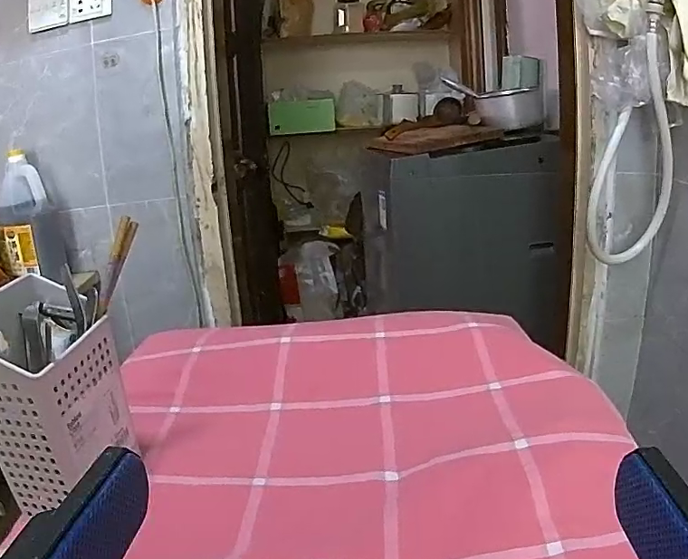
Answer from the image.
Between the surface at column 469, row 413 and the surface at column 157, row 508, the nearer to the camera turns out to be the surface at column 157, row 508.
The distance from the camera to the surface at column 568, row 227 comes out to 106 centimetres.
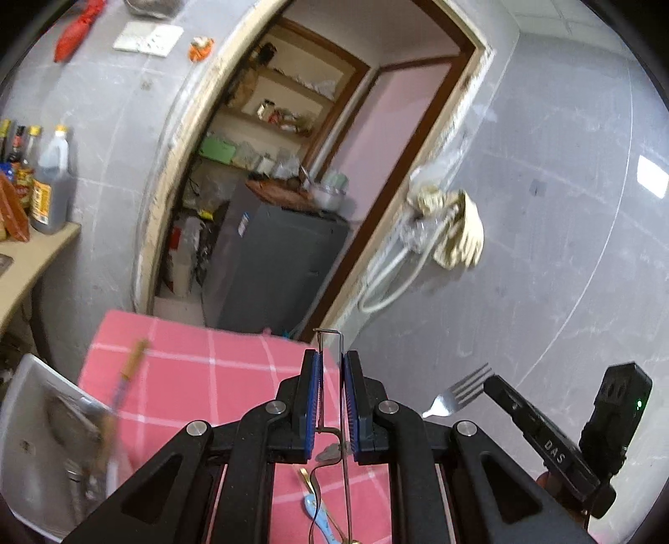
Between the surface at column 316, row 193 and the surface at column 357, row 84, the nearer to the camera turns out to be the surface at column 316, row 193.
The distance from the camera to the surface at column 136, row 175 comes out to 44 centimetres.
